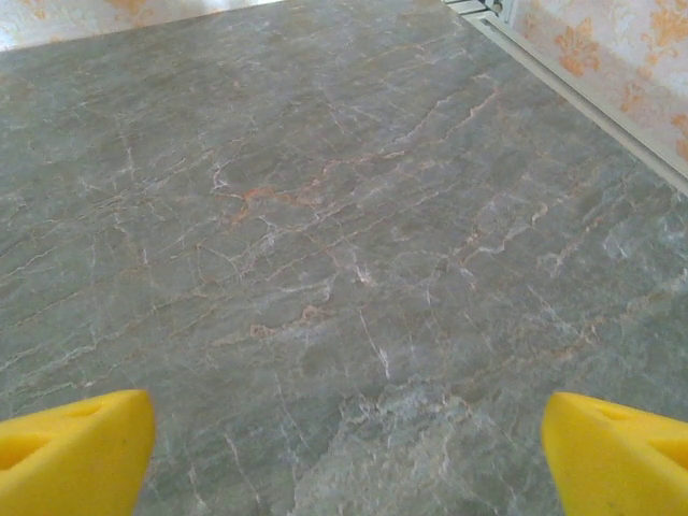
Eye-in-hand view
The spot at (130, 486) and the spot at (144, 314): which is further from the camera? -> the spot at (144, 314)
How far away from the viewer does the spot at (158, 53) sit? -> about 34.0 cm
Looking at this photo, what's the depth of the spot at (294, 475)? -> about 13.8 cm
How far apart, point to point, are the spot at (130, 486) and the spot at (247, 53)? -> about 32.4 cm
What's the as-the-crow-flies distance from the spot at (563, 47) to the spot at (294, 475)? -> about 41.3 cm
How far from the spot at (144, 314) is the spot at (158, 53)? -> about 25.6 cm
